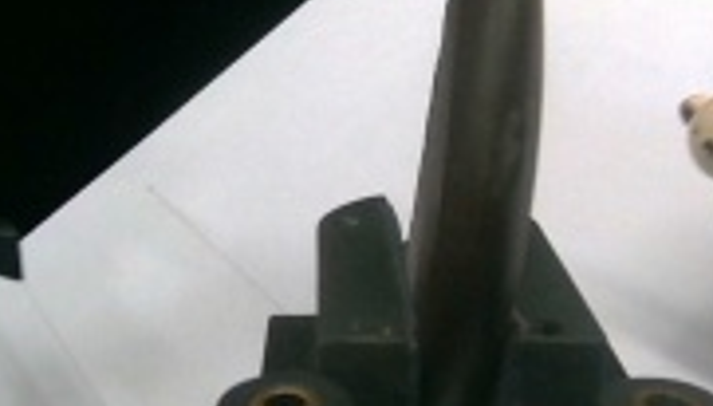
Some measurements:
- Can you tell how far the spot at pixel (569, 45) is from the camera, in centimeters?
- approx. 44.2 centimeters
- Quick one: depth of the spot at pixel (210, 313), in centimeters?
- approx. 42.3 centimeters
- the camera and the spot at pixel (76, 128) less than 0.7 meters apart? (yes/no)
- no
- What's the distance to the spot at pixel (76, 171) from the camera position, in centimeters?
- approx. 109.0 centimeters
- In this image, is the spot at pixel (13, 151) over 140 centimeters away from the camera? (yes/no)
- no
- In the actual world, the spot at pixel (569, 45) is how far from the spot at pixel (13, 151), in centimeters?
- approx. 78.7 centimeters
